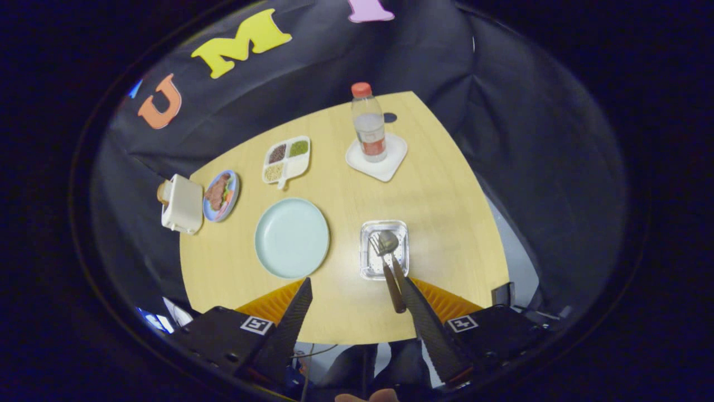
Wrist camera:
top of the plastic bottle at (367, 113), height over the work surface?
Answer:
8.8 in
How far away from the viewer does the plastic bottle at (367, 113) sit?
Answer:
10.7 in
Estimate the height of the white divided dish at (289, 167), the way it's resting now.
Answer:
0.7 in
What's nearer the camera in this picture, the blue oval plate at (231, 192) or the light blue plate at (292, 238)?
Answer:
The light blue plate
